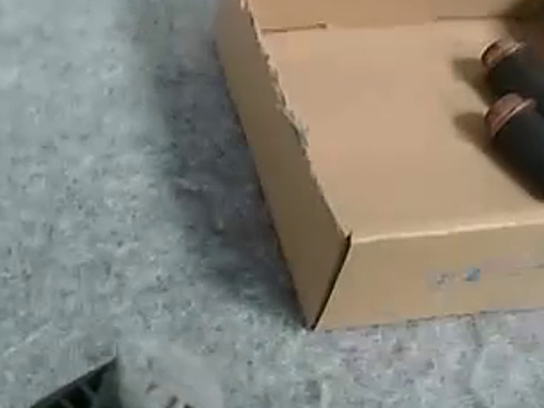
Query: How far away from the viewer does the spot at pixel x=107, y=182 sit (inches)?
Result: 11.2
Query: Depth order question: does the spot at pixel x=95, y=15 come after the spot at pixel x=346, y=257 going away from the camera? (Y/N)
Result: Y
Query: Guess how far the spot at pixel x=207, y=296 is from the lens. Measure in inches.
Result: 10.2
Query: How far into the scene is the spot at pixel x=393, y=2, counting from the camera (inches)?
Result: 13.8
